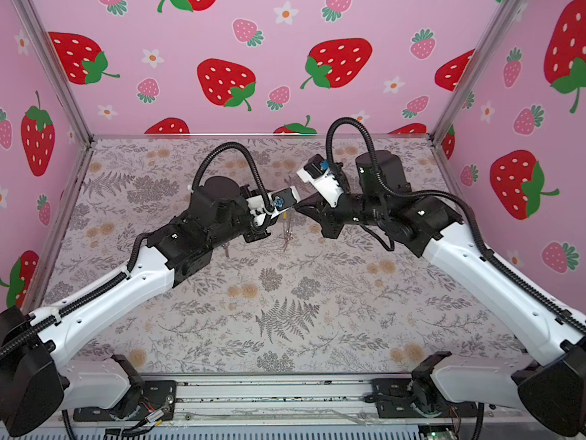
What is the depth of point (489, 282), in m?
0.47
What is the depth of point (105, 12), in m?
0.95
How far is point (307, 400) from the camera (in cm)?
77.2
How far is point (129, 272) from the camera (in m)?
0.50
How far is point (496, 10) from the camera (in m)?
0.94
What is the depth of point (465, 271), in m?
0.49
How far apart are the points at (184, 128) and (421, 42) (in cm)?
76.7
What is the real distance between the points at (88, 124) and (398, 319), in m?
1.09
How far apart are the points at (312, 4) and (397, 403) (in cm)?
92.6
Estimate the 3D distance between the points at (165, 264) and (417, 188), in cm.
87.2
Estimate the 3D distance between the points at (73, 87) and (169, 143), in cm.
33.1
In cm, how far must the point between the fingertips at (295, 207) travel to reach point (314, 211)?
4.0
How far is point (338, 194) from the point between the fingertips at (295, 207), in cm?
11.0
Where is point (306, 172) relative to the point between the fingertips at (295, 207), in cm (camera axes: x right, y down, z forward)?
0.6, -7.1, -9.6
